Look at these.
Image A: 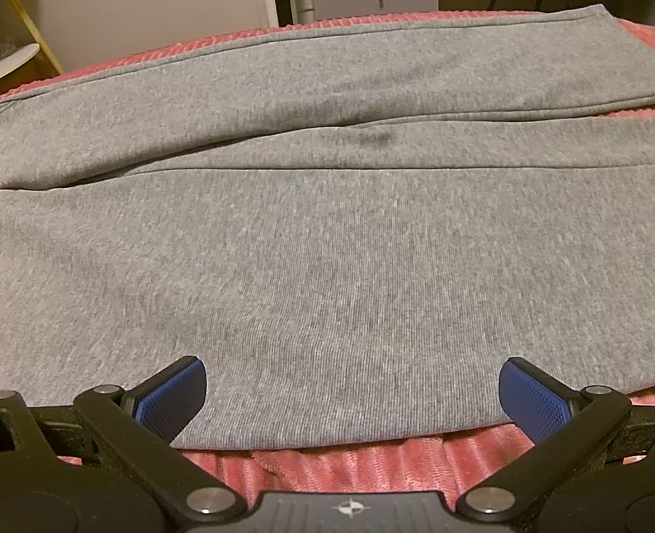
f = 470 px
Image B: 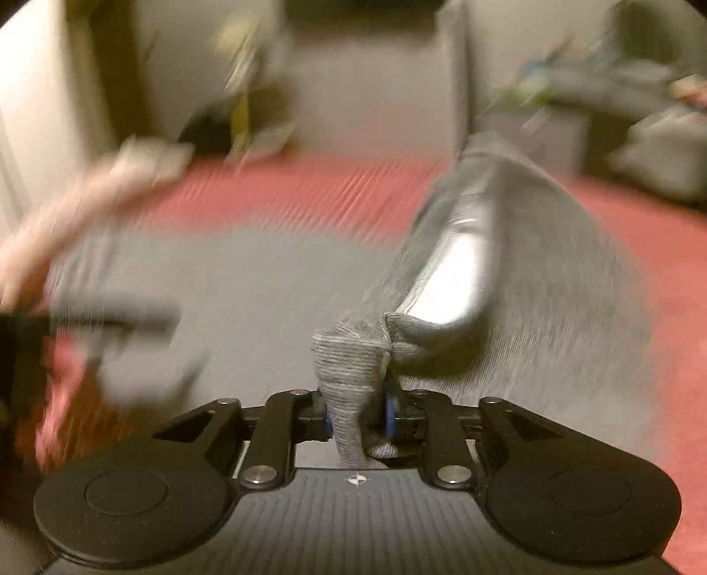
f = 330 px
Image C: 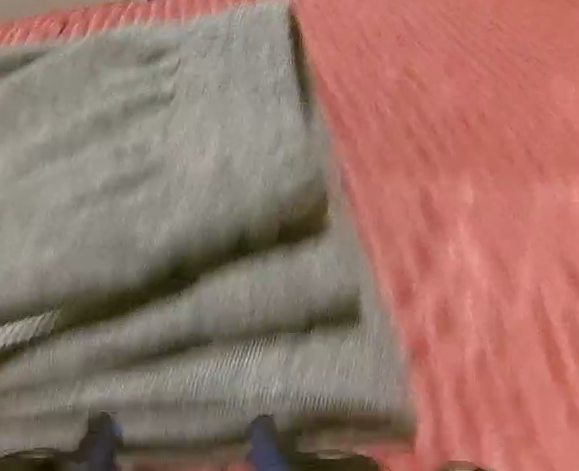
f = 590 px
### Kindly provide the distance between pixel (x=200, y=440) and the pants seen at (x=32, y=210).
10.6 cm

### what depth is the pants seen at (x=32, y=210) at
20.9 cm

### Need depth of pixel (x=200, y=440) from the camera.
18.0 cm

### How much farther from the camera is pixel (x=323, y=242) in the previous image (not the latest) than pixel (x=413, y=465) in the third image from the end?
14.4 cm

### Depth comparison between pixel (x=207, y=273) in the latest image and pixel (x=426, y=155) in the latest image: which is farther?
pixel (x=426, y=155) in the latest image

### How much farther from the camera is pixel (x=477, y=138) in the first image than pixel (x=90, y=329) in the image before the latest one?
18.7 cm

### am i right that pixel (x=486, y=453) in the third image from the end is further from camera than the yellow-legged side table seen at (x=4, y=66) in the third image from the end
no

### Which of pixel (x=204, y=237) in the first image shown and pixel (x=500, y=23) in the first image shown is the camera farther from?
pixel (x=500, y=23) in the first image shown

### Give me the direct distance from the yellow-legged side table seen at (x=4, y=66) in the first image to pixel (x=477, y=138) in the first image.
196.2 cm

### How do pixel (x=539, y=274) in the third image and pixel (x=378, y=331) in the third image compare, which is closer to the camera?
pixel (x=378, y=331) in the third image

